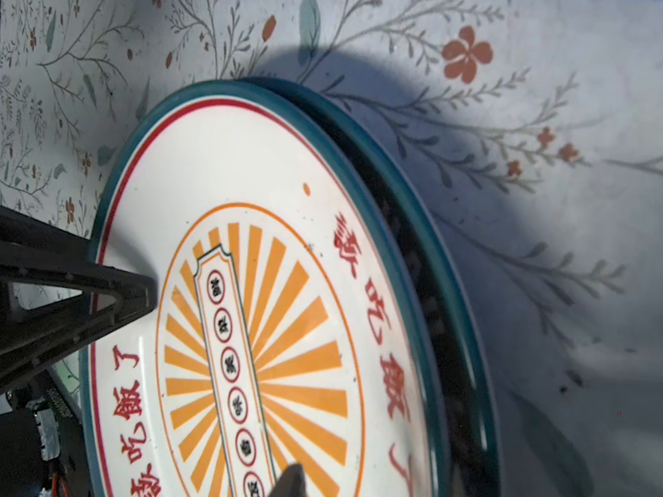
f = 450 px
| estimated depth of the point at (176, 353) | 20.7 cm |
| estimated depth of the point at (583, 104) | 9.3 cm |
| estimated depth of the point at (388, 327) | 10.7 cm |
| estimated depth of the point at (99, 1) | 29.9 cm |
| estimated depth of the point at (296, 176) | 13.7 cm |
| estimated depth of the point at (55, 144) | 37.1 cm |
